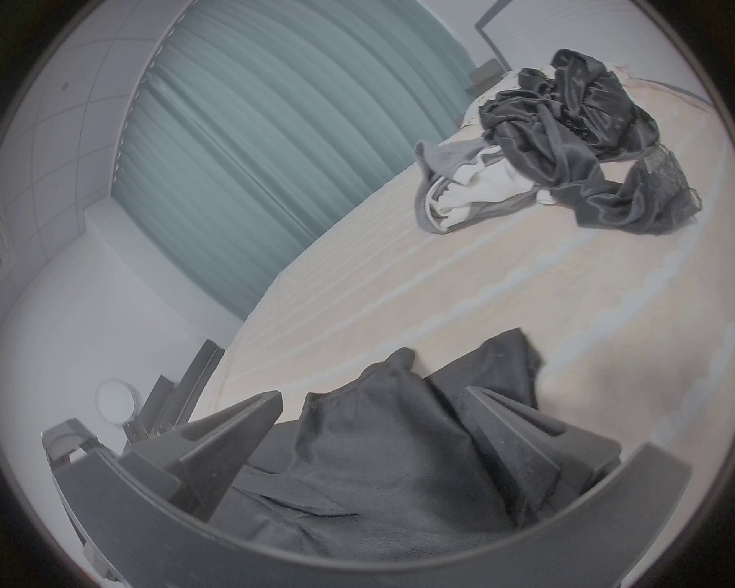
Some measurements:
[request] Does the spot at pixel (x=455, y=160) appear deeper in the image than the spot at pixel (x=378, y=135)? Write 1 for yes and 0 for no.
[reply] 0
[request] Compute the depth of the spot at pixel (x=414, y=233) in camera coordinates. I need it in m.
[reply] 0.338
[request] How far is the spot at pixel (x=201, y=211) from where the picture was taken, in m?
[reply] 1.302
